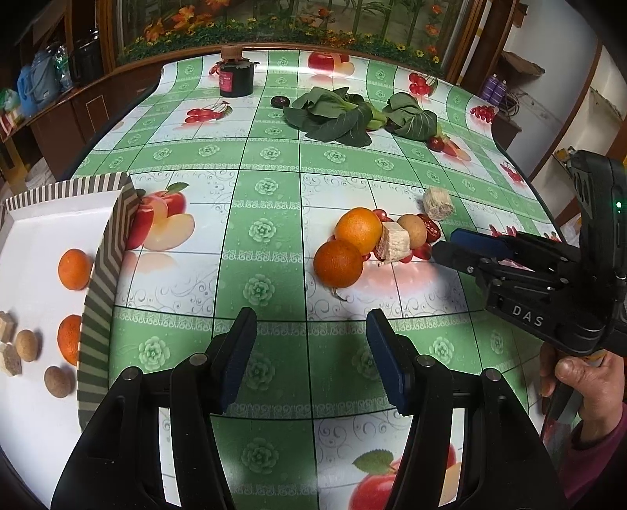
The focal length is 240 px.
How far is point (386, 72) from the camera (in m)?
0.365
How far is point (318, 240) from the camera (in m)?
0.181
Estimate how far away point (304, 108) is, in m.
0.268
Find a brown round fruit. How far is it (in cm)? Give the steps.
Pixel: (338, 263)
Edges: (323, 244), (353, 283)
Size in the image = sqrt((353 - 323)^2 + (283 - 244)^2) = 49 px
True size ≈ 3.0 cm
Distance = focal length * true size / size in the image = 240 * 3.0 / 49 = 14.7 cm
